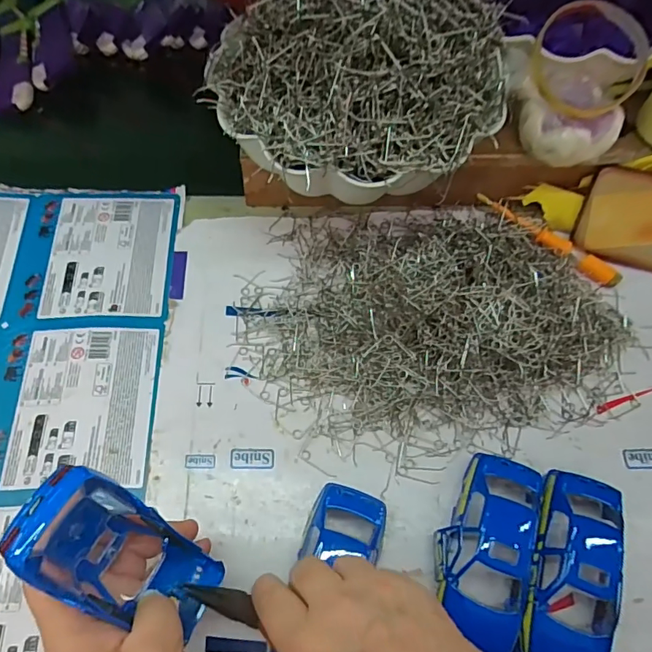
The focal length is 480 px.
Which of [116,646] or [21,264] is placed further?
[21,264]

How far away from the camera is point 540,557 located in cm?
31.4

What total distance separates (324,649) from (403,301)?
0.794ft

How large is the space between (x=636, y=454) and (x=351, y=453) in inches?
8.51

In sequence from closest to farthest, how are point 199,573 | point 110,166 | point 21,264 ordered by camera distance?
1. point 199,573
2. point 21,264
3. point 110,166

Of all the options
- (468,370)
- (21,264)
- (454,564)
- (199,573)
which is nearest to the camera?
(199,573)

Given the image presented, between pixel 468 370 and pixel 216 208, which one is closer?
pixel 468 370

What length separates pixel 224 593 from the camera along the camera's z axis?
10.33 inches

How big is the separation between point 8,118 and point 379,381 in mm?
493

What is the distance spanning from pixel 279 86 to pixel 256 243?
14.3cm

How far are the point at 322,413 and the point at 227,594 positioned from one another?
0.494ft

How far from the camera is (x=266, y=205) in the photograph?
0.470m

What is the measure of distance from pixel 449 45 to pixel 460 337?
7.79 inches

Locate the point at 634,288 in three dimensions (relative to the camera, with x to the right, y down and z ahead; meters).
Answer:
(0.264, -0.030, 0.441)

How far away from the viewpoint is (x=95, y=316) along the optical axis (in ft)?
1.300

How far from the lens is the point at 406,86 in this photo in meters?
0.332

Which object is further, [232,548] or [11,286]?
[11,286]

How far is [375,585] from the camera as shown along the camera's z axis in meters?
0.221

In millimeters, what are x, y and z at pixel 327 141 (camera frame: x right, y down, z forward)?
(0, -118, 321)

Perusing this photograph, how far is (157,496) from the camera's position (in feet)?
1.090

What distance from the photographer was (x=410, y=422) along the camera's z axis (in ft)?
1.220

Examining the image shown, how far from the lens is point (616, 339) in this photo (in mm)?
416

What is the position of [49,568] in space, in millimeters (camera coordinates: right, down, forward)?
(-130, 114, 205)
